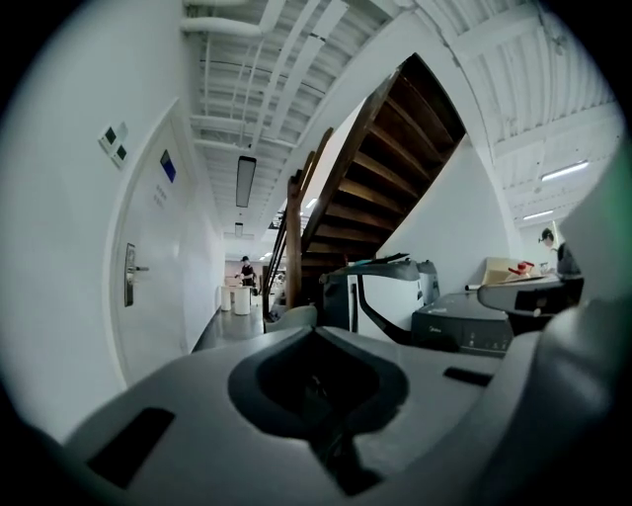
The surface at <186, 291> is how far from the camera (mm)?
1386mm.
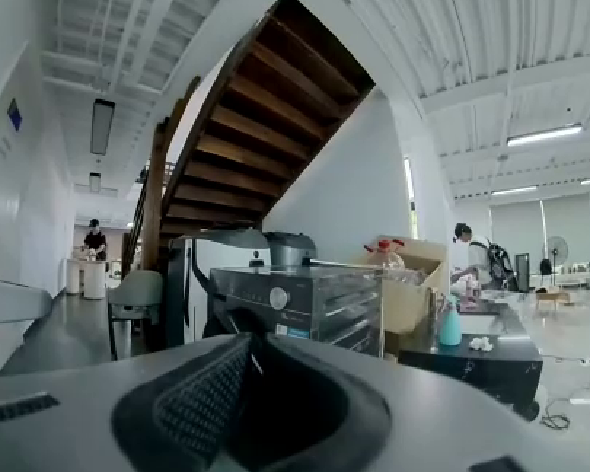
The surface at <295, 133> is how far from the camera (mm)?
2020mm.
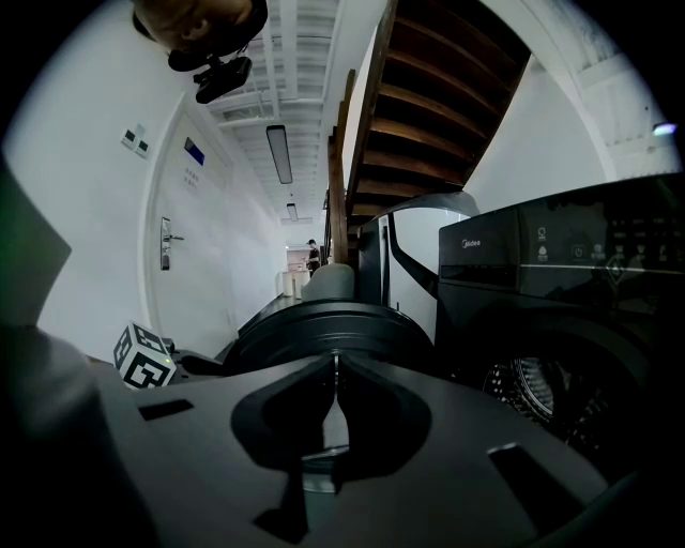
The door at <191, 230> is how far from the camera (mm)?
968mm.
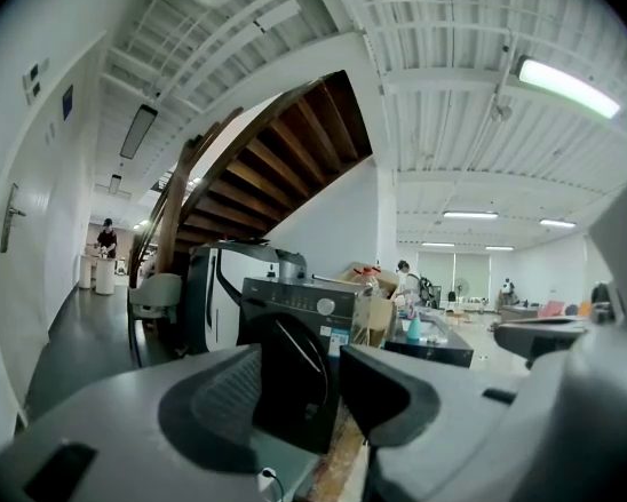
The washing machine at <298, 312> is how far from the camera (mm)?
671mm.
